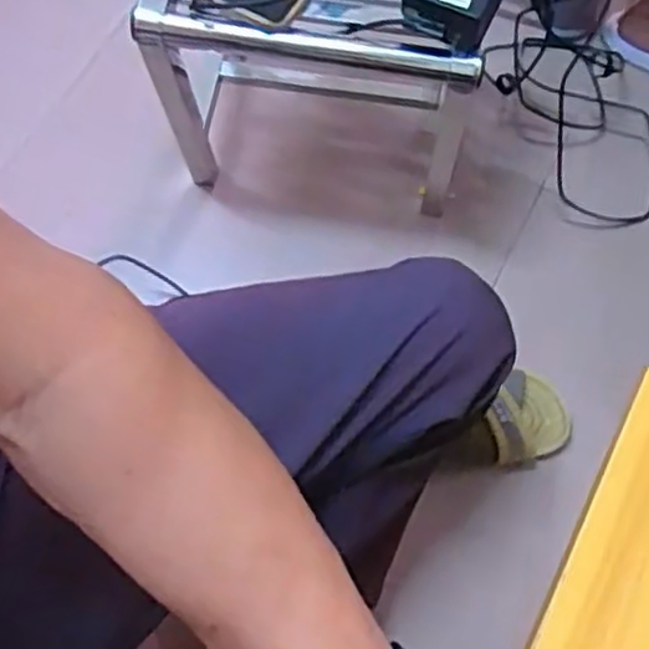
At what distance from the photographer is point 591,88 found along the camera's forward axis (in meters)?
0.94

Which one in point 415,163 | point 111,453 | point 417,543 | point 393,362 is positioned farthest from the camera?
point 415,163

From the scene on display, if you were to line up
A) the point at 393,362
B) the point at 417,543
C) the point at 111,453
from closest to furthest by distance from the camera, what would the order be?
the point at 111,453, the point at 393,362, the point at 417,543

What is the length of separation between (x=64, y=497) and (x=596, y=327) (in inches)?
28.86

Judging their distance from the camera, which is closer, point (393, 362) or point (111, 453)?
point (111, 453)

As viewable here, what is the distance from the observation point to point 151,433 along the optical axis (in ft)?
1.02

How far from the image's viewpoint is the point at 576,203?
962 millimetres

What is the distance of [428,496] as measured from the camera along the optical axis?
0.92 m

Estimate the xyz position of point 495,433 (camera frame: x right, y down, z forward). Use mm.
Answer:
(179, 112, 841)

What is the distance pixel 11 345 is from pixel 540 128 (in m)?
0.84

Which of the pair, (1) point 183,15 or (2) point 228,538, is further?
(1) point 183,15

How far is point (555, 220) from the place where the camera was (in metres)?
0.96

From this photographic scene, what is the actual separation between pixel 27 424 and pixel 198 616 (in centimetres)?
9.8

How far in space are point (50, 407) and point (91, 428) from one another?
0.67 inches

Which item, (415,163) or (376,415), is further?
(415,163)

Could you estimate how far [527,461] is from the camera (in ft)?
2.94

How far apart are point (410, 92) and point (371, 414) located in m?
0.48

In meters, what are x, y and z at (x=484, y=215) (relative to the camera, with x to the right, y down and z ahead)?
(0.199, -0.135, 0.978)

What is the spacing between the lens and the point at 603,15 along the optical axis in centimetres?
99.3

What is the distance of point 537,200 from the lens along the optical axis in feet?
3.18

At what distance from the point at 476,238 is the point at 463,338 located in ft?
1.36

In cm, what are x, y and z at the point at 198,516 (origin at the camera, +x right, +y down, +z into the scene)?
(-4.6, 7.1, 31.6)

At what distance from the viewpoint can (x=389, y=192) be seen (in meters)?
1.00
